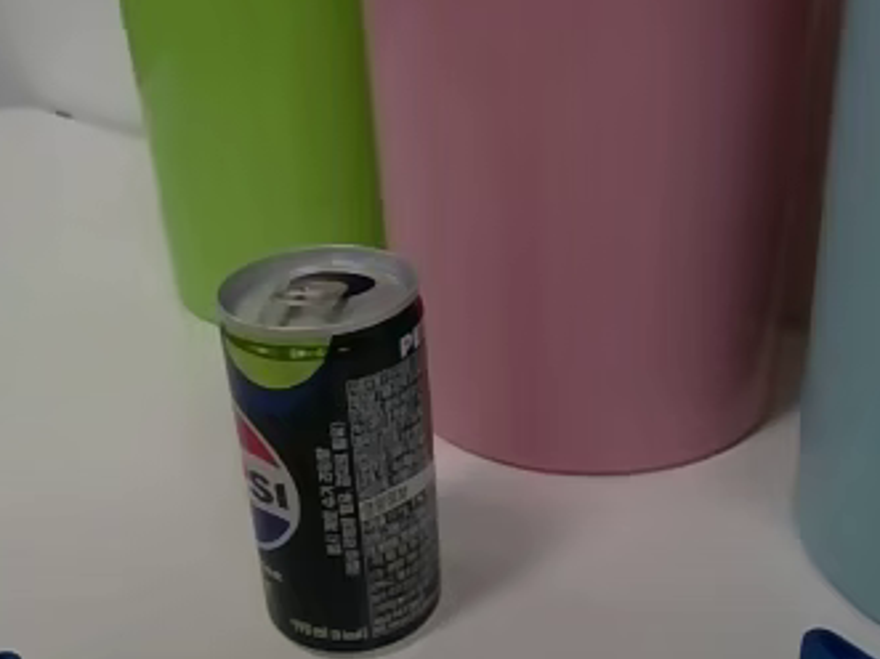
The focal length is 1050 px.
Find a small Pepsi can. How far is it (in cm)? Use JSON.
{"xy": [330, 397], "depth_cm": 25.2}
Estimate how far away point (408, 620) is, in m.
0.294
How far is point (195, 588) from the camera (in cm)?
32.6
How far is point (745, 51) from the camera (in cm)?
29.6
